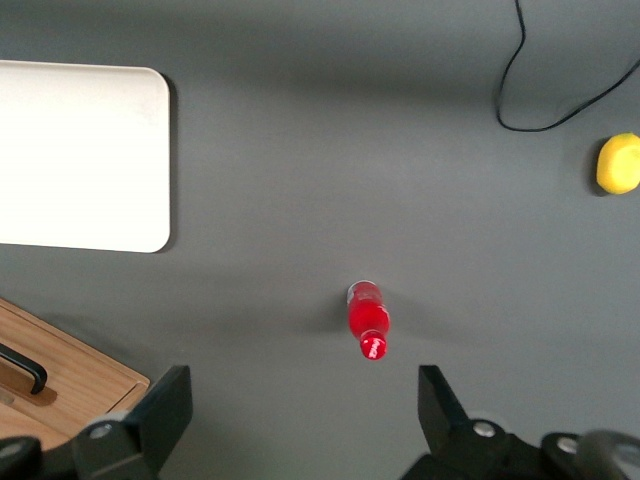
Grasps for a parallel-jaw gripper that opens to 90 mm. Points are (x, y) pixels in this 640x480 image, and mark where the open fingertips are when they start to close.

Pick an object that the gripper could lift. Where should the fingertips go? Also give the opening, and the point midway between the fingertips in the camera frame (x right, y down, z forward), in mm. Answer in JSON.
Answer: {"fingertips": [[342, 329], [401, 337]], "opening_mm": 69, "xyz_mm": [54, 107, 444]}

